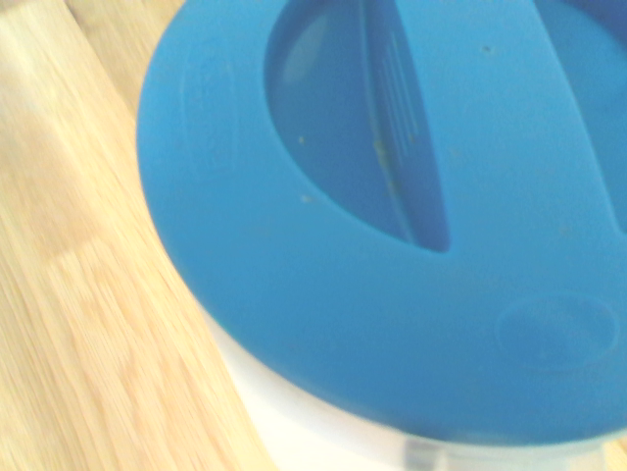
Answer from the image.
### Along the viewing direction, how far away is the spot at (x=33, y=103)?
The spot at (x=33, y=103) sits about 16.8 inches away.

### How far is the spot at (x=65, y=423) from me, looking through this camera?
Roughly 14.7 inches.

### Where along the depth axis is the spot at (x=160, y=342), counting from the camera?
Somewhere near 15.0 inches.

